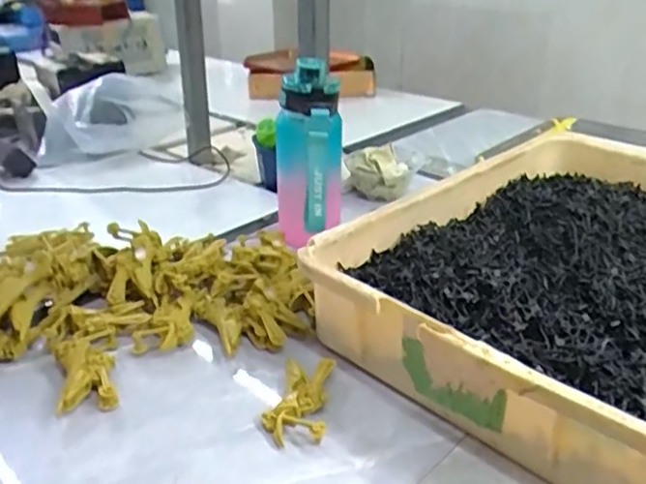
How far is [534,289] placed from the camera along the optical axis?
23.20 inches

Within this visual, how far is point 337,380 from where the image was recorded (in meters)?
0.55

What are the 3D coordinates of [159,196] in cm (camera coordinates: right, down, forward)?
(-24.7, -6.8, 94.0)

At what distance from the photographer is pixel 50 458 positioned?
480mm

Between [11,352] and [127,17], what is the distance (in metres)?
1.34

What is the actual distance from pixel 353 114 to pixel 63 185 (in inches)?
23.17

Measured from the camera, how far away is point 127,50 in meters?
1.75

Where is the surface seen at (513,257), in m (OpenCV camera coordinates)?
(0.196, 0.015, 0.639)

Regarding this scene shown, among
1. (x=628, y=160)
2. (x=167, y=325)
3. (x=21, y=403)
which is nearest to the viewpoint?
(x=21, y=403)

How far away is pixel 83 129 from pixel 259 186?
28.5 centimetres

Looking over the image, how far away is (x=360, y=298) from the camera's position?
517 mm

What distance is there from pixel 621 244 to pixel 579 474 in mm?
287

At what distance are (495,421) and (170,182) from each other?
653 millimetres

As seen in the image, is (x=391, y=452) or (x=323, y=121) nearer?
(x=391, y=452)

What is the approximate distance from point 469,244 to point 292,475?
12.02 inches

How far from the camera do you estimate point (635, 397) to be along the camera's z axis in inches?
18.39

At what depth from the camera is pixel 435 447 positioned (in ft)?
1.60

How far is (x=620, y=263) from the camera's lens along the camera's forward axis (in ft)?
2.00

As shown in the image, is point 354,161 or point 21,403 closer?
point 21,403

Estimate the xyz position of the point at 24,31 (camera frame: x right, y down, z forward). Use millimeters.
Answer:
(-941, -664, 1967)

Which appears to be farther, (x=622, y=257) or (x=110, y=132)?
(x=110, y=132)

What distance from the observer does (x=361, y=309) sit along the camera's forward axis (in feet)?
1.70

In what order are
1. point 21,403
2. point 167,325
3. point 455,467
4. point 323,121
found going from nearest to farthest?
point 455,467
point 21,403
point 167,325
point 323,121
